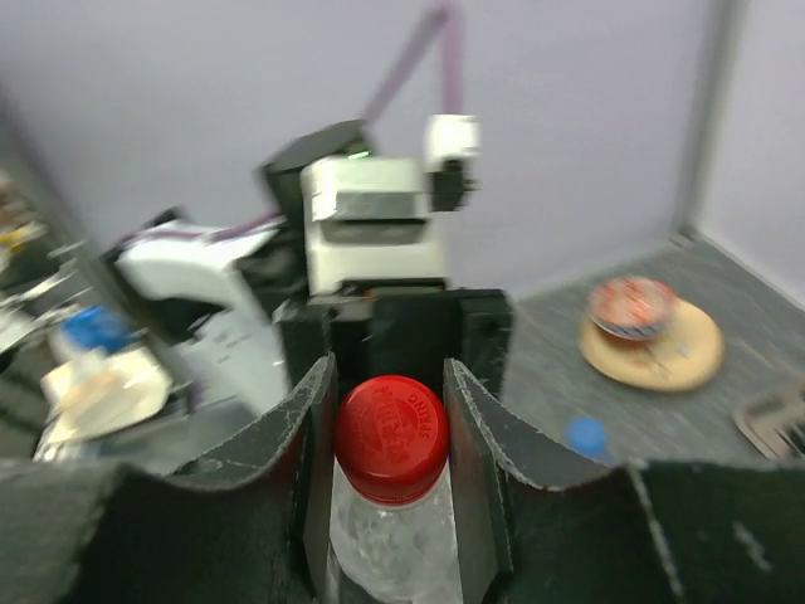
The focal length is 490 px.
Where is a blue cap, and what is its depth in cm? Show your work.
Pixel: (585, 433)
Endpoints: (567, 439), (605, 439)
Size in the image = 605 - 567 = 38 px
Real size ≈ 3.3 cm
Distance from the camera = focal length * real size / size in the image = 490 * 3.3 / 38 = 42.6 cm
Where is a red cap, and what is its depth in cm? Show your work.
Pixel: (393, 433)
Endpoints: (391, 375), (391, 503)
Size in the image = 503 - 375 = 128 px
Real size ≈ 3.3 cm
Distance from the camera = focal length * real size / size in the image = 490 * 3.3 / 128 = 12.6 cm
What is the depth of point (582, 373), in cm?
76.6
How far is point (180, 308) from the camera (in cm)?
49.4
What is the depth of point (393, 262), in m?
0.215
